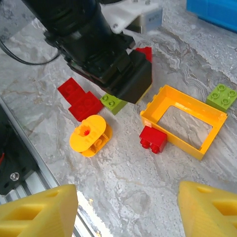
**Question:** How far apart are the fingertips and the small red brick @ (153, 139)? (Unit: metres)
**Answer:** 0.166

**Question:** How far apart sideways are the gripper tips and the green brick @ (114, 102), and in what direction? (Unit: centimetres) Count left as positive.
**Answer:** 1.7

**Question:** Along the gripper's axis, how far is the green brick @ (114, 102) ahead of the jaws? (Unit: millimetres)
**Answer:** 222

